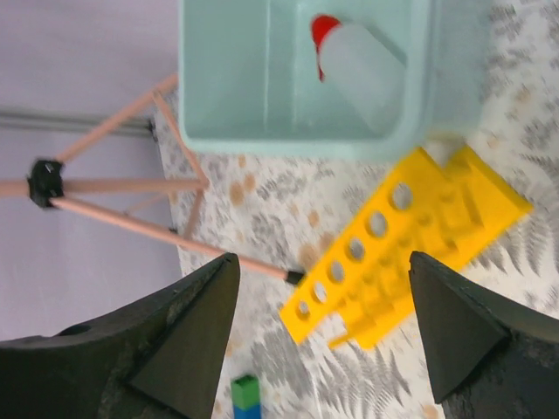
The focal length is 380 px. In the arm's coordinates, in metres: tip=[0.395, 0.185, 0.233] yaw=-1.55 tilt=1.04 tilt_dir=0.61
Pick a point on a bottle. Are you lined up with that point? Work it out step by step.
Bottle: pixel (359, 65)
Going straight down, the gripper lands at: (511, 220)
Gap right in the image ≈ -0.121 m
Gap up in the image ≈ 0.139 m
Image right, in the arm's axes = (cos(yaw), sin(yaw)) = (cos(-1.55), sin(-1.55)) = (0.021, -1.000)
Image up, in the arm's axes = (-sin(yaw), cos(yaw)) = (1.000, 0.021)
Move = gap right × image right + gap up × image up = -0.121 × (0.021, -1.000) + 0.139 × (1.000, 0.021) = (0.136, 0.124) m
Target = tip + move = (0.395, 0.185) + (0.136, 0.124) = (0.531, 0.309) m
Length of the move = √(0.136² + 0.124²) = 0.184 m
Lined up (within 0.02 m)? 0.184 ≥ 0.02, so no
